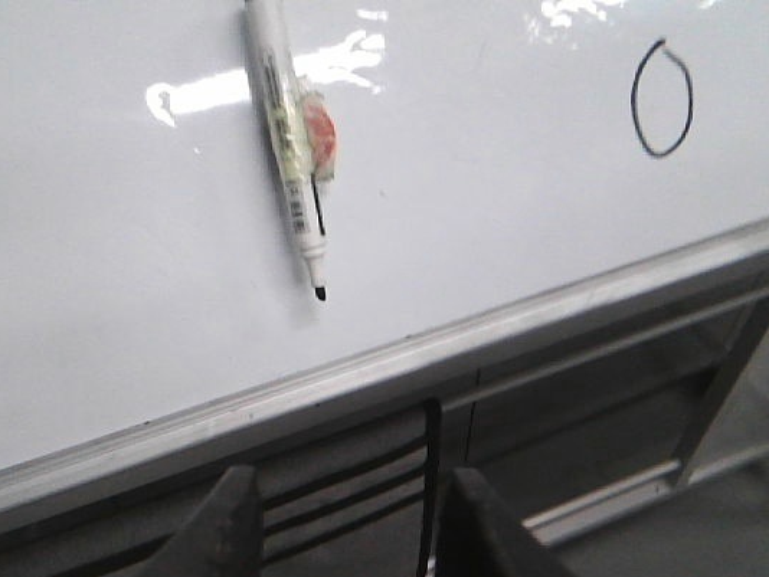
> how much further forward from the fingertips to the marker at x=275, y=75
Approx. 217 mm.
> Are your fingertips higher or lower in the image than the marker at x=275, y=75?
Lower.
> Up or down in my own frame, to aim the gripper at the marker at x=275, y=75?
Up.
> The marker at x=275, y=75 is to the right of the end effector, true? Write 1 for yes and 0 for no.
0
